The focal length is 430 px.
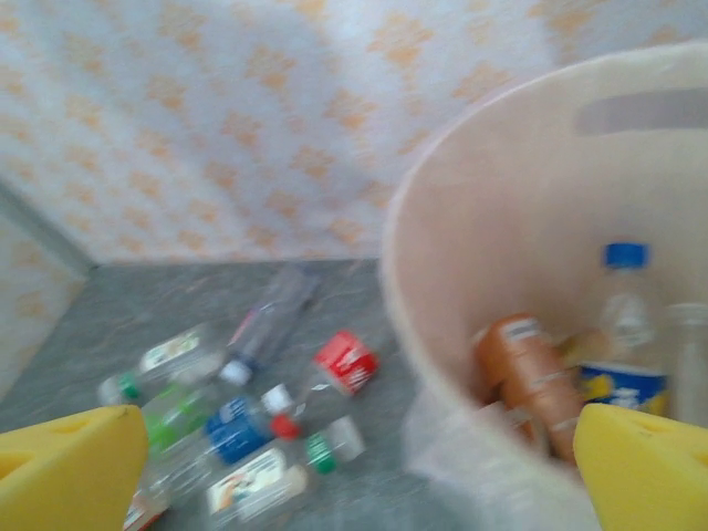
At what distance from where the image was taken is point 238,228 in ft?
2.227

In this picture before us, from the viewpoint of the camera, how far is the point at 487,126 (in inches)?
10.76

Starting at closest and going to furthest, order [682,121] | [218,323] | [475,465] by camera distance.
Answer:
[475,465], [682,121], [218,323]

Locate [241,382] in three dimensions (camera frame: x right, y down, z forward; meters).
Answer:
(-0.142, 0.147, 0.526)

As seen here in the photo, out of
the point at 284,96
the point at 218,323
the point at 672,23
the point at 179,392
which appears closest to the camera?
the point at 672,23

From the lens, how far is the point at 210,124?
528 mm

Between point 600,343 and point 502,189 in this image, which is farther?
point 600,343

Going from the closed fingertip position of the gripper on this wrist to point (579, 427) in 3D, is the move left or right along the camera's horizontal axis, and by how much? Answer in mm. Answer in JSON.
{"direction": "right", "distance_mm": 48}

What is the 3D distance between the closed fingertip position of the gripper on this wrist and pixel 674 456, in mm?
56

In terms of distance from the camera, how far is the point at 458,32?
383 mm

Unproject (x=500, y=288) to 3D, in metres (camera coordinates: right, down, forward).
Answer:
(0.113, 0.021, 0.345)

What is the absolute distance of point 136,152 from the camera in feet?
1.952

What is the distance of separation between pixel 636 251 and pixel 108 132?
0.624 meters

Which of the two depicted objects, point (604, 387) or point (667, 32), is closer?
point (604, 387)

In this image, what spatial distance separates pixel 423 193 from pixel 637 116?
0.157m

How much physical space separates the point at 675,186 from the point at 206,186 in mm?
546

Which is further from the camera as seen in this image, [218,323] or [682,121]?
[218,323]

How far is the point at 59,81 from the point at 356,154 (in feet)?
1.240

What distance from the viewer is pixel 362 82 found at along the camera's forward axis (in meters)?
0.441

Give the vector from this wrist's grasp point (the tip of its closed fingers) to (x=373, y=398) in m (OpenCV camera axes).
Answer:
(0.016, 0.120, 0.396)

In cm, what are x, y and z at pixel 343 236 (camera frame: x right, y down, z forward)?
(-2.2, -3.8, 63.6)

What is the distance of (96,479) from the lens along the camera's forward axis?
0.254 ft

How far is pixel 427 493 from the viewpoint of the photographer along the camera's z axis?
1.349ft

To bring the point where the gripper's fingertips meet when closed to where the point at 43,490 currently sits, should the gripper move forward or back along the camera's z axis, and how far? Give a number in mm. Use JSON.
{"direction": "back", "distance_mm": 28}

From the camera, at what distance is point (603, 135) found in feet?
0.964

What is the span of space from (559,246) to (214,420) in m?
0.384

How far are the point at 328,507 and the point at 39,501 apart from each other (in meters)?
0.422
